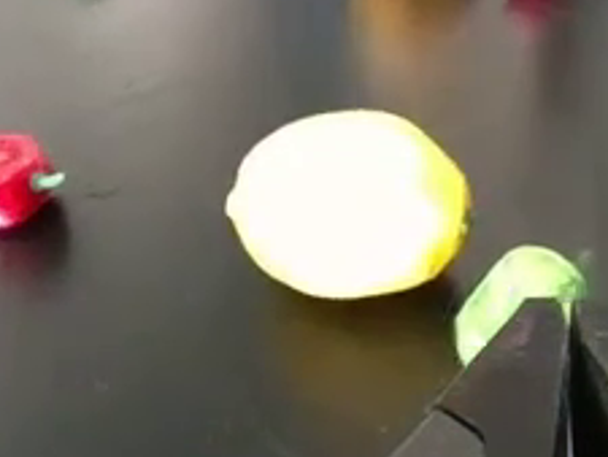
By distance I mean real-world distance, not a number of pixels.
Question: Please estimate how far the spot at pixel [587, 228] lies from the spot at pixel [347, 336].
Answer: 8.6cm.

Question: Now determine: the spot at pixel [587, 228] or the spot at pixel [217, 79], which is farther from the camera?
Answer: The spot at pixel [217, 79].

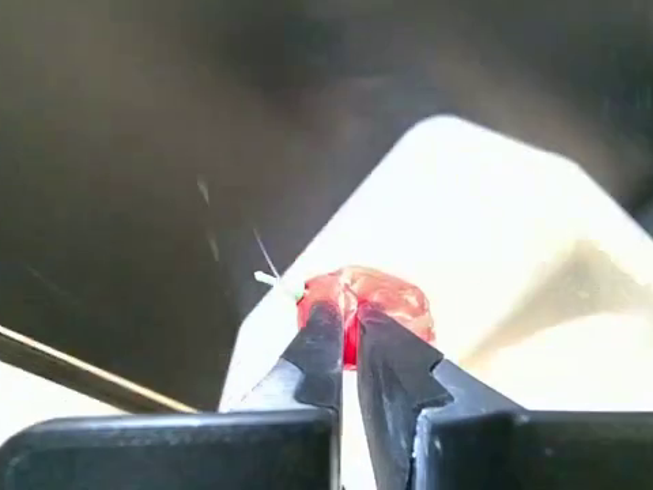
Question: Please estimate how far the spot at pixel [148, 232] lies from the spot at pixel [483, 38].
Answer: 17.7cm.

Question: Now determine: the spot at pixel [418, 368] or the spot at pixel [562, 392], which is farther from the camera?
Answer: The spot at pixel [562, 392].

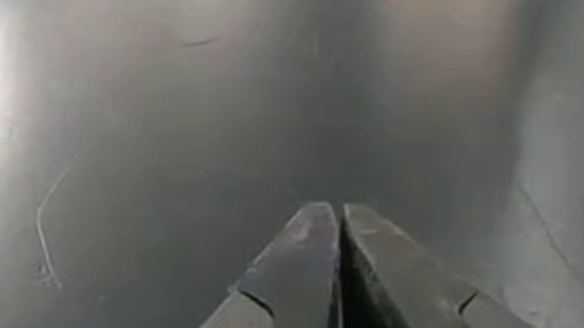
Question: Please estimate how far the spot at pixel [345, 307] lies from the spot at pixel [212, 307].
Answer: 15.0cm.

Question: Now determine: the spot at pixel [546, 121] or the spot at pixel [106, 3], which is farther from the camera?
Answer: The spot at pixel [106, 3].

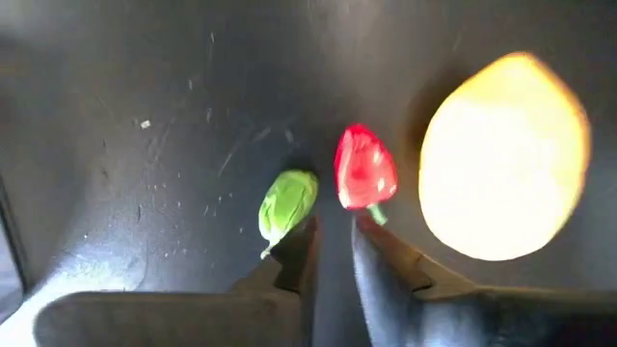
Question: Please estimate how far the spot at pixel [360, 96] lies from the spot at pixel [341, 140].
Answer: 2.5cm.

